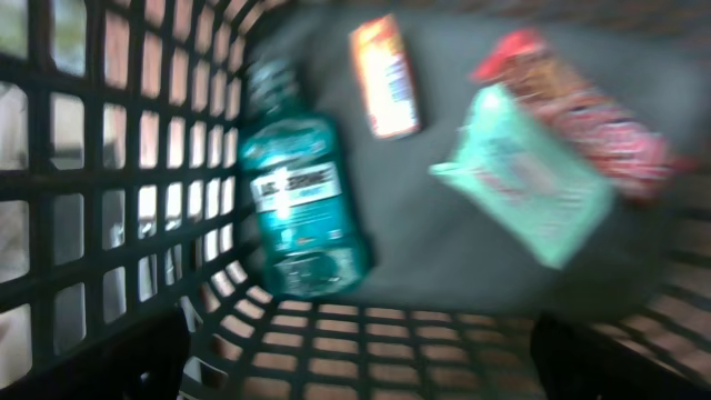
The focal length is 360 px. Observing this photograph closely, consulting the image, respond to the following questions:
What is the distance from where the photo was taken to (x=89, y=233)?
148mm

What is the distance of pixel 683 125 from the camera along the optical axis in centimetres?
28.1

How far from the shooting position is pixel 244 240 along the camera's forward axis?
28.9 cm

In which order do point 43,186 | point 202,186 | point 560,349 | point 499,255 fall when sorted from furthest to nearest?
point 499,255 → point 202,186 → point 43,186 → point 560,349

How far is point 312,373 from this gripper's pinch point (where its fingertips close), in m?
0.137

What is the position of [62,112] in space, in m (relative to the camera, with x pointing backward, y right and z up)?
(-0.133, -0.110, 0.033)

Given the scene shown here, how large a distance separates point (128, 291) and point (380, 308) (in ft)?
0.581

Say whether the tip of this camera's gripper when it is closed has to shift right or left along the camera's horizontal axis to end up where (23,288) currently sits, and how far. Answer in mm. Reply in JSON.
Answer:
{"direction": "left", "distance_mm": 115}

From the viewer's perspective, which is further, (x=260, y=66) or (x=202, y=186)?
(x=260, y=66)

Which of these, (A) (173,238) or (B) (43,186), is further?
(A) (173,238)

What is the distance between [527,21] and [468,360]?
0.804 ft

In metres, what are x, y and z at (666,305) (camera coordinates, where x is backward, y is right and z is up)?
(-0.277, 0.240, -0.081)

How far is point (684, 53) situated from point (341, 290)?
0.316m

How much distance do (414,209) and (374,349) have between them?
112 millimetres

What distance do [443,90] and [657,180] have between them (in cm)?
18.3

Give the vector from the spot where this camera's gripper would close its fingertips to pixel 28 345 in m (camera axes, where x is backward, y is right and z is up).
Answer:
(-0.031, -0.115, -0.017)

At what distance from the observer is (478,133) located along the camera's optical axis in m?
0.277

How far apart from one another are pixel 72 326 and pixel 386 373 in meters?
0.161

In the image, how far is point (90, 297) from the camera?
151 millimetres

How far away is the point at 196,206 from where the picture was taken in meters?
0.225

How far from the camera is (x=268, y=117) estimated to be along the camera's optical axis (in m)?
0.276

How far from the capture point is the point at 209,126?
0.230 m

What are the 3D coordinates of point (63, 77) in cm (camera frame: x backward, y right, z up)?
(-13.2, -10.8, 4.6)

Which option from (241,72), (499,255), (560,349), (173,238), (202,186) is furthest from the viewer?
(499,255)

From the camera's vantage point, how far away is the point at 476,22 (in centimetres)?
27.2

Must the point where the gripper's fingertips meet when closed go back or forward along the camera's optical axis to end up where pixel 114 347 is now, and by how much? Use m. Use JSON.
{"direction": "back", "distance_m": 0.024}

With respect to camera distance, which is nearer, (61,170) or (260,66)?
(61,170)
